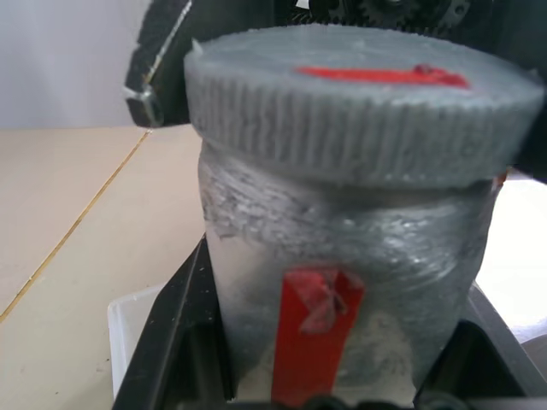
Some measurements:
More than 0.051m between the camera and pixel (442, 381)? yes
How much distance separates the camera from pixel (242, 376)? about 0.065m
How far from the camera would you say pixel (291, 390) is? about 0.060m
Quick one: depth of pixel (171, 313)? about 0.061m
dist pixel (171, 313) to pixel (332, 95)? about 0.046m
Please tell me the depth of pixel (332, 95) as seen from the camera. about 0.046m
